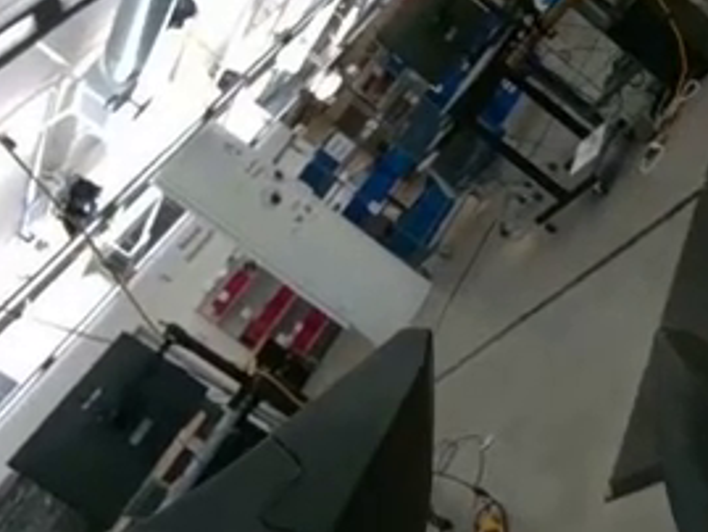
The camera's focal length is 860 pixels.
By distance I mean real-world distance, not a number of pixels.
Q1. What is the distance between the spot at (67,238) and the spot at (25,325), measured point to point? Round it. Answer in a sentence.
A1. distance from the spot at (67,238) to the spot at (25,325) is roughly 50 cm

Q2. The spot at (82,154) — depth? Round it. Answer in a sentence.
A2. Looking through the camera, the spot at (82,154) is about 478 cm away.

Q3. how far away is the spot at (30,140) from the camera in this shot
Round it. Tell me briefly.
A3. The spot at (30,140) is at a depth of 471 cm.

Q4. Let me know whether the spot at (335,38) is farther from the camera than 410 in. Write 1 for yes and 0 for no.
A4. 0

